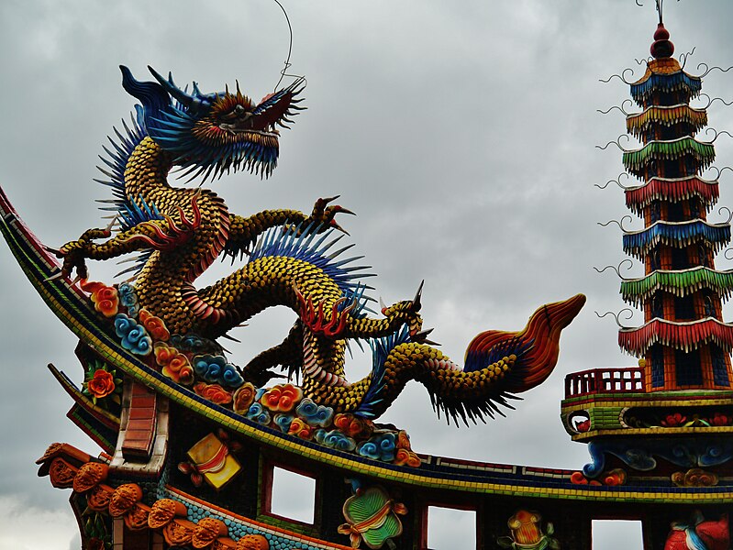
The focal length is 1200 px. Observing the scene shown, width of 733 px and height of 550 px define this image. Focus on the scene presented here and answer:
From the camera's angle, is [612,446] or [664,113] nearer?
[612,446]

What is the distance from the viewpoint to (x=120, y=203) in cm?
1567

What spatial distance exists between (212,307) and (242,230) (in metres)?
1.24

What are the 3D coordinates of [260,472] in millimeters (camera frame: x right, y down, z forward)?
(-1239, 2302, 13969)

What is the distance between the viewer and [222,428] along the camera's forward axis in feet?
45.9

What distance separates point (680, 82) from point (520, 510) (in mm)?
6384

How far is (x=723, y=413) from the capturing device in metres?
13.5

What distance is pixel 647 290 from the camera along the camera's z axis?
15133 mm

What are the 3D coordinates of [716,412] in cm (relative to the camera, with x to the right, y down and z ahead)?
(395, 156, 1356)

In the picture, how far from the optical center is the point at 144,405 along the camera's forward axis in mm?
14023

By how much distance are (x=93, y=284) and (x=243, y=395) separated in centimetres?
228

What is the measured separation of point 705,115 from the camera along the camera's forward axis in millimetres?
16125

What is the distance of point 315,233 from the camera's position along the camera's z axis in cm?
1530

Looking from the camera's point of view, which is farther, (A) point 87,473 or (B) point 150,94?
(B) point 150,94

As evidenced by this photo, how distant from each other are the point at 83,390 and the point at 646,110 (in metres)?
8.25

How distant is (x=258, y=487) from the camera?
1392 centimetres

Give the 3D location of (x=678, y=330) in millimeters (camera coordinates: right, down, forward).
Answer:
(3840, 683, 14766)

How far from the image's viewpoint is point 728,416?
1353 centimetres

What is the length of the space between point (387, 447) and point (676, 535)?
337 centimetres

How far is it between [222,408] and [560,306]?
4.06m
